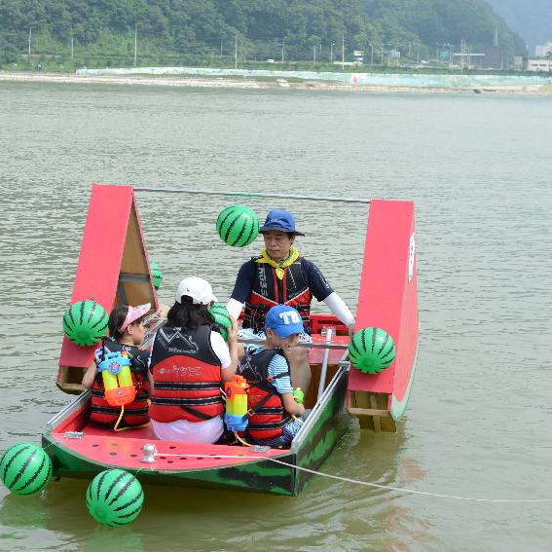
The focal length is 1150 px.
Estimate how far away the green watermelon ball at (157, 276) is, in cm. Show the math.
Opposite edges: (152, 262), (157, 290)
Physical size ≈ 31.1 cm
Apparent size = √((157 - 152)² + (290 - 262)²) = 28 px
Distance = focal length · physical size / apparent size = 1150 · 31.1 / 28 = 1277.3 cm
